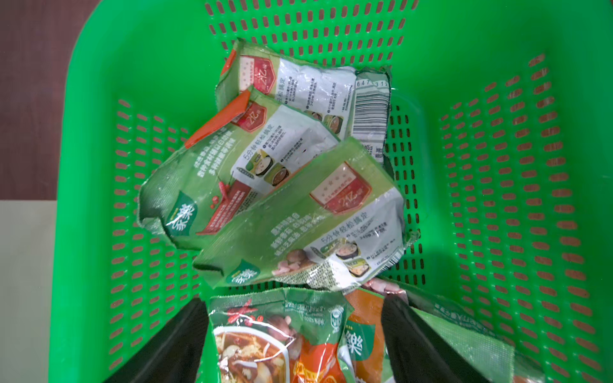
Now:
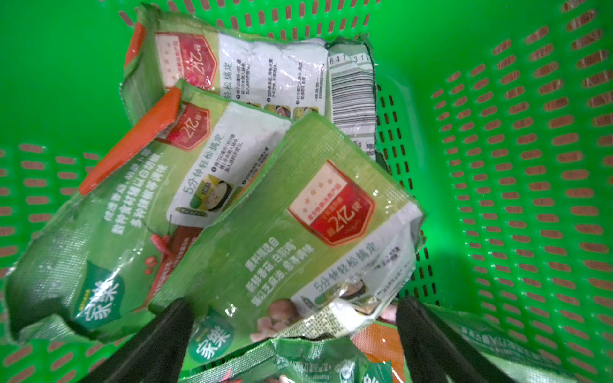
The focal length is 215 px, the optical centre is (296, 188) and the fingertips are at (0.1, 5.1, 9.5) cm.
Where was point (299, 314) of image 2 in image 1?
[308, 258]
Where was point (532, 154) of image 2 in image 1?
[505, 170]
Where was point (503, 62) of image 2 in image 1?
[490, 98]
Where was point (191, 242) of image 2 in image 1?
[240, 195]
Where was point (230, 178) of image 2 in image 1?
[273, 154]
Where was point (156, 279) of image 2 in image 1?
[215, 214]
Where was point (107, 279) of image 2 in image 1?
[189, 204]
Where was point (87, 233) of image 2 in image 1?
[182, 173]
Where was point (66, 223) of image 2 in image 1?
[173, 164]
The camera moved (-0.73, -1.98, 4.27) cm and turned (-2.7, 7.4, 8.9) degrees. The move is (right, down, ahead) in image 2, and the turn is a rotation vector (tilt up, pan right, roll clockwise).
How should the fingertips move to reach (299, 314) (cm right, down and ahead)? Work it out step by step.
Same point in image 1: (308, 258)
Lens distortion: small
Without the rotation = (308, 258) rotated by (2.7, -7.4, -8.9) degrees = (290, 246)
Shift in y = 246 - 314 = -68 px
Pixels from centre = 246 - 188 = 58 px
Depth = (focal length * move down - pixels from centre * move ahead) / shift = (215 * (-1.98) - 58 * 4.27) / (-68) = (-425.7 - 247.66) / (-68) = -673.36 / (-68) = 9.9 cm
Right of the camera ≈ 0.2 cm
Down from the camera ≈ 5.4 cm
Offset = (right, down, depth) - fingertips = (0.2, 5.4, 9.9) - (0.1, 5.1, 9.5) = (0.1, 0.3, 0.4) cm
Between the fingers? yes
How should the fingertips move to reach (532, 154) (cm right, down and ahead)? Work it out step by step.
Same point in image 1: (505, 170)
Lens distortion: small
Without the rotation = (505, 170) rotated by (2.7, -7.4, -8.9) degrees = (453, 135)
Shift in x = 453 - 532 = -79 px
Pixels from centre = 453 - 296 = 157 px
Depth = (focal length * move right - pixels from centre * move ahead) / shift = (215 * (-0.73) - 157 * 4.27) / (-79) = (-156.95 - 670.39) / (-79) = -827.34 / (-79) = 10.5 cm
Right of the camera ≈ 11.6 cm
Down from the camera ≈ -1.5 cm
Offset = (right, down, depth) - fingertips = (11.6, -1.5, 10.5) - (0.1, 5.1, 9.5) = (11.5, -6.6, 1.0) cm
Between the fingers? no
